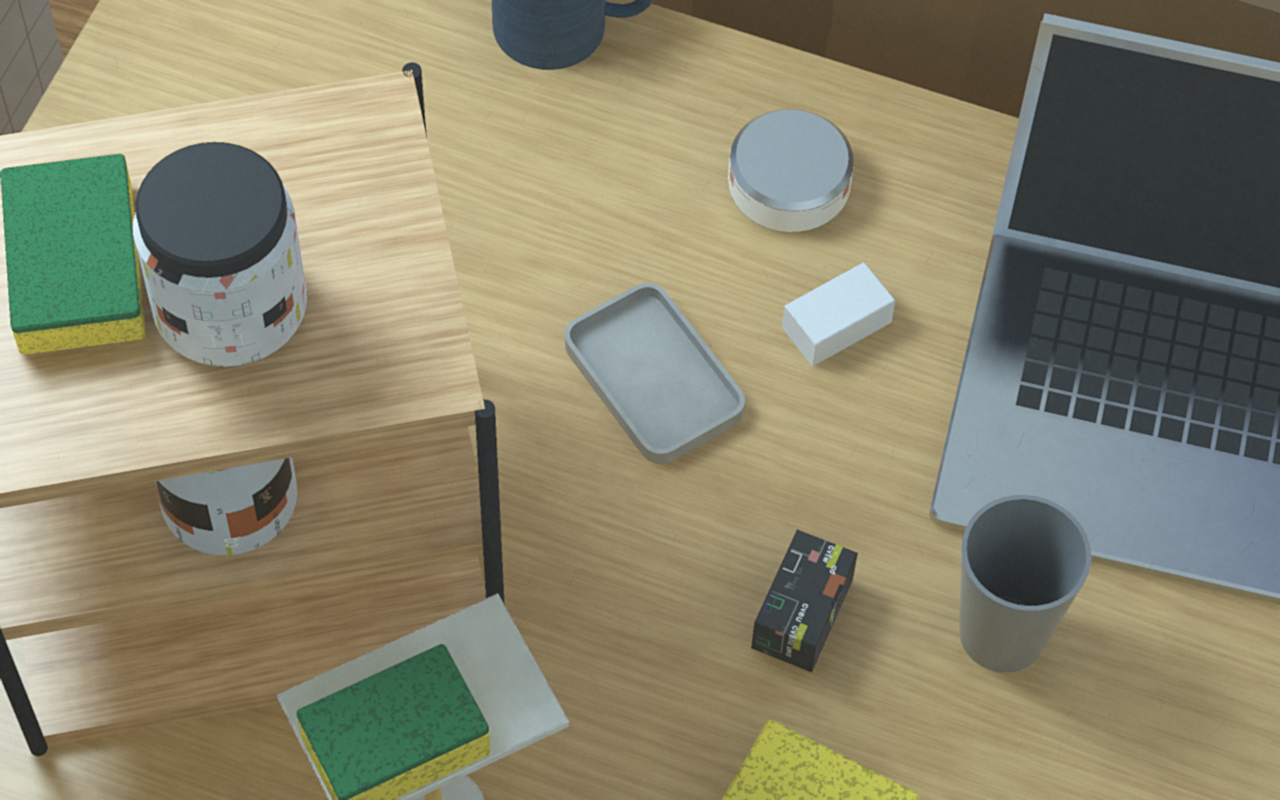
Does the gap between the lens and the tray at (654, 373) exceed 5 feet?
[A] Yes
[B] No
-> [A] Yes
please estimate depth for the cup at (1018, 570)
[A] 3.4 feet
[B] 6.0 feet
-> [B] 6.0 feet
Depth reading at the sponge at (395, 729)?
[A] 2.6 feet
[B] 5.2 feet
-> [B] 5.2 feet
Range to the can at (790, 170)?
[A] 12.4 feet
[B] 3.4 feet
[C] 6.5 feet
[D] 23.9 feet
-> [C] 6.5 feet
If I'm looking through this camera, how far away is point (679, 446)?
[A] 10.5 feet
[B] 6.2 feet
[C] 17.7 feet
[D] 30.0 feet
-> [B] 6.2 feet
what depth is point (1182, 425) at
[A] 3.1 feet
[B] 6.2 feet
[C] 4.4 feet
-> [B] 6.2 feet
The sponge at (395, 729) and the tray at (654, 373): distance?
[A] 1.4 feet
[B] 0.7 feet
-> [A] 1.4 feet
